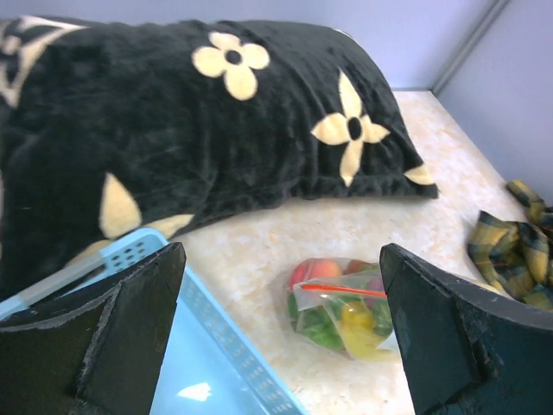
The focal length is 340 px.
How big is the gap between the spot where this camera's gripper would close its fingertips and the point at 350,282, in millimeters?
251

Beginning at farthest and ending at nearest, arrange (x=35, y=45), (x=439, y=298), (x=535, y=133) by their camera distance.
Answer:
(x=535, y=133) > (x=35, y=45) > (x=439, y=298)

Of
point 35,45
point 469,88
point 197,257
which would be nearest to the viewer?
point 35,45

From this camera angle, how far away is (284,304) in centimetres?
47.7

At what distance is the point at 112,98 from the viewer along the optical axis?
1.145 ft

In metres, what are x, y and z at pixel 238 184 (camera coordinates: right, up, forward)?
(-0.056, 0.031, 0.447)

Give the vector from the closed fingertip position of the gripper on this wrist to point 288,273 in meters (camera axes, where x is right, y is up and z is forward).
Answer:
(0.010, -0.079, 0.357)

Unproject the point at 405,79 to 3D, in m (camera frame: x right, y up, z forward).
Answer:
(0.344, 0.353, 0.925)

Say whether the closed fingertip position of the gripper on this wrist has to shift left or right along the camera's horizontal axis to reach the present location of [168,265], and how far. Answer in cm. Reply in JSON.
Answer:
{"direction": "left", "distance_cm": 4.5}

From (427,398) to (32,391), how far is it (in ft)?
0.337

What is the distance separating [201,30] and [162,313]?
1.384ft

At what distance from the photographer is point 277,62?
0.441 metres

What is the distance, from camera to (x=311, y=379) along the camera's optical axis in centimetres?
42.9

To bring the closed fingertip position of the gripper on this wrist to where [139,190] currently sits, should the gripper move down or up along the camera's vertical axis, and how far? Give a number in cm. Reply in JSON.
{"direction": "up", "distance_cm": 3.8}

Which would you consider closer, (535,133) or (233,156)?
(233,156)

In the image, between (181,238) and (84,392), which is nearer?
(84,392)

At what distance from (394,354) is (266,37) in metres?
0.431

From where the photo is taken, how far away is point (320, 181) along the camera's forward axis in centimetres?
52.3

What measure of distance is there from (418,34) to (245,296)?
0.743 meters

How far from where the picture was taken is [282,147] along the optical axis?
450 millimetres

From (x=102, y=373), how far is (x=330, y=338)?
344mm

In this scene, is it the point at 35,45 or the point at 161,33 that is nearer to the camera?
the point at 35,45

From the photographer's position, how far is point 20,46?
0.366 metres

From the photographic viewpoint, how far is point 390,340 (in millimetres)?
343

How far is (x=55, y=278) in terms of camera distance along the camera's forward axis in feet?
1.118

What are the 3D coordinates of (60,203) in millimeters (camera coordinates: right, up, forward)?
(-215, 4, 326)

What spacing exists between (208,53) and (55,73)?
0.166m
